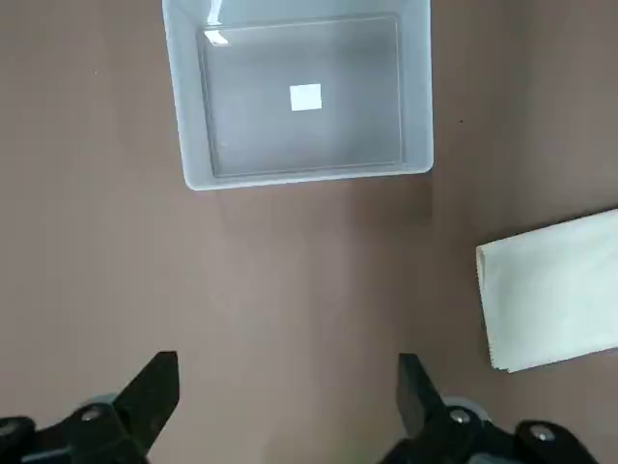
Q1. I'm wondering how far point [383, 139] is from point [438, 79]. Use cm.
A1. about 11.9 cm

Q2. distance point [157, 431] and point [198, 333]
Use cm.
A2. about 53.3 cm

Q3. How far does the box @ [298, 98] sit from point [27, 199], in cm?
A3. about 45.5 cm

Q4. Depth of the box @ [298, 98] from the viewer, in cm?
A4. about 56.5 cm

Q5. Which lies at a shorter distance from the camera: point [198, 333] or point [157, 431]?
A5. point [157, 431]

